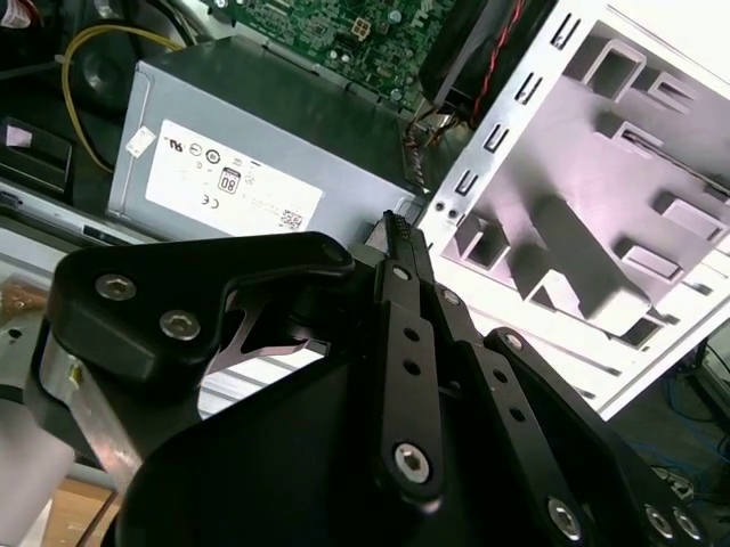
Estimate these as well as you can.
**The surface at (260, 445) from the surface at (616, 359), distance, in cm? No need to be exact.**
about 49 centimeters

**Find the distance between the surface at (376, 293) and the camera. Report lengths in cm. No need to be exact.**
about 11 centimeters

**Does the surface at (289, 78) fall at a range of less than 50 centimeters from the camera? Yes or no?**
yes

